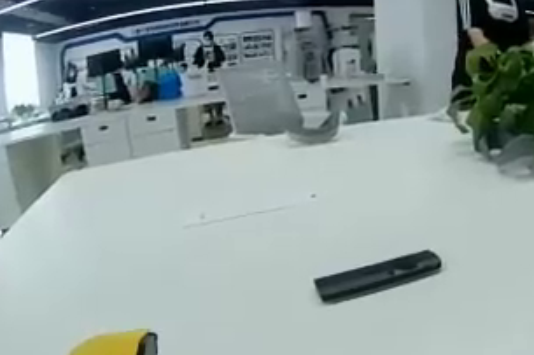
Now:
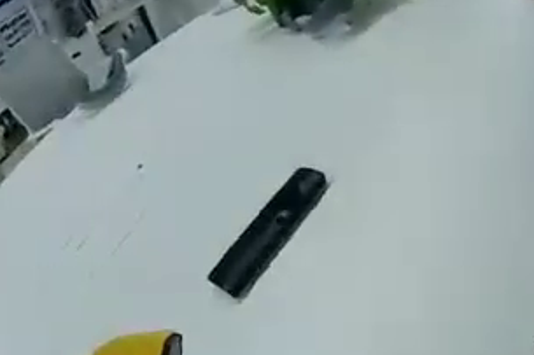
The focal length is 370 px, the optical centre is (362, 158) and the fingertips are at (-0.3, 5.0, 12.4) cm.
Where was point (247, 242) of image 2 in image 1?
[359, 274]
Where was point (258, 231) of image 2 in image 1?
[371, 272]
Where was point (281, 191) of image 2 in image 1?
[403, 257]
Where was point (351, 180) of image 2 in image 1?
[461, 274]
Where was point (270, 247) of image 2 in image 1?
[375, 285]
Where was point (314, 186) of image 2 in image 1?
[430, 266]
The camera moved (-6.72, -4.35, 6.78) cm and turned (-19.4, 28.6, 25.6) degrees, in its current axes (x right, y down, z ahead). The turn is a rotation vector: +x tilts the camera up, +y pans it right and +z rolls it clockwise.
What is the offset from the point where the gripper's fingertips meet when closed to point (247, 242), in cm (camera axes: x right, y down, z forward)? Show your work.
In image 1: (359, 274)
Lens distortion: small
Without the rotation = (359, 274) rotated by (19.4, -28.6, -25.6) degrees = (195, 185)
Parallax in y = 185 - 242 = -57 px
Pixels from centre = 185 - 158 = 27 px
Depth = (focal length * move down - pixels from centre * move ahead) / parallax = (370 * (-4.35) - 27 * 6.78) / (-57) = (-1609.5 - 183.06) / (-57) = -1792.56 / (-57) = 31.4 cm
Right of the camera: about -10.3 cm
Down from the camera: about 7.5 cm
Offset = (right, down, depth) - fingertips = (-10.3, 7.5, 31.4) - (-0.3, 5.0, 12.4) = (-10.0, 2.5, 19.0) cm
Between the fingers? no
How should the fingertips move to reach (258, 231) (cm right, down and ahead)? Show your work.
In image 1: (371, 272)
Lens distortion: small
Without the rotation = (371, 272) rotated by (19.4, -28.6, -25.6) degrees = (206, 177)
Parallax in y = 177 - 231 = -54 px
Pixels from centre = 177 - 158 = 19 px
Depth = (focal length * move down - pixels from centre * move ahead) / parallax = (370 * (-4.35) - 19 * 6.78) / (-54) = (-1609.5 - 128.82) / (-54) = -1738.32 / (-54) = 32.2 cm
Right of the camera: about -9.5 cm
Down from the camera: about 6.6 cm
Offset = (right, down, depth) - fingertips = (-9.5, 6.6, 32.2) - (-0.3, 5.0, 12.4) = (-9.2, 1.6, 19.8) cm
Between the fingers? no
